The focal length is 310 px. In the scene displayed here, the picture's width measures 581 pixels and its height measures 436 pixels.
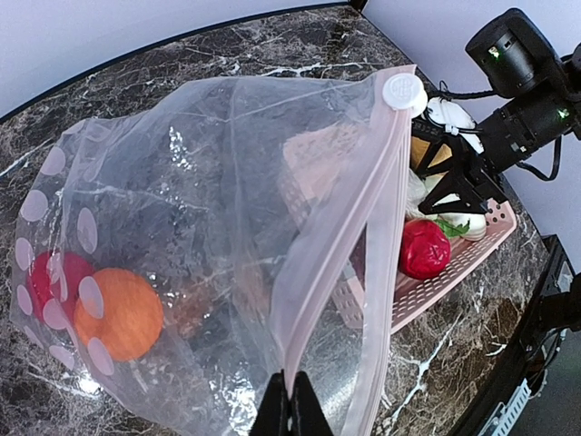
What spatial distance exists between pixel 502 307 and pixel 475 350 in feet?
0.322

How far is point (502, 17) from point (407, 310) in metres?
0.297

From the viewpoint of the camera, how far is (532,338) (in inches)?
15.51

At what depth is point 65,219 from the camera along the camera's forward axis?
0.265m

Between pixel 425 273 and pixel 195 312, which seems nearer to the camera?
pixel 195 312

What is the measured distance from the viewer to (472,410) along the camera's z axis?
1.089 ft

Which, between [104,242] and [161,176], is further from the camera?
[161,176]

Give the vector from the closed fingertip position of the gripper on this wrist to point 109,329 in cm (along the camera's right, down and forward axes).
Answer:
(-14.2, 3.5, 12.2)

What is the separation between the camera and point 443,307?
0.375 metres

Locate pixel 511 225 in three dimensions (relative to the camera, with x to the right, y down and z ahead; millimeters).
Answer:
(320, 9, 355)

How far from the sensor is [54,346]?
234 millimetres

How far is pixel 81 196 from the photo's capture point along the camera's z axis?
0.907ft

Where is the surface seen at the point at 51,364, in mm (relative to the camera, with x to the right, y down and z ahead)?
(-240, 151, 236)

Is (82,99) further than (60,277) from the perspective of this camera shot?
Yes

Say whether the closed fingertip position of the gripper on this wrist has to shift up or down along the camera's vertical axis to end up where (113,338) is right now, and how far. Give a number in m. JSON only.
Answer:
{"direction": "down", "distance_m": 0.043}

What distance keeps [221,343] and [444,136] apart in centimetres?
30.3

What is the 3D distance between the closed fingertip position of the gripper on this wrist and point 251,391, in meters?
0.217

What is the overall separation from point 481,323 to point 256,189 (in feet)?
1.251

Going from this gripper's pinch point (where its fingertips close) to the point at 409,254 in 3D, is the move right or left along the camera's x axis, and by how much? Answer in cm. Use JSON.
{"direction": "right", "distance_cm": 14.0}

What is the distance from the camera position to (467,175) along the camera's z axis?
27.1cm

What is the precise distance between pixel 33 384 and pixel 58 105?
350 millimetres

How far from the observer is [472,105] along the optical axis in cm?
56.0

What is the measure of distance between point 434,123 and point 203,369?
32.4cm

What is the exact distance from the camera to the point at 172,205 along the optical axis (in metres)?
0.306

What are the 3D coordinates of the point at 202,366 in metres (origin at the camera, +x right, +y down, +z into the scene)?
(-0.077, 0.142, 0.271)
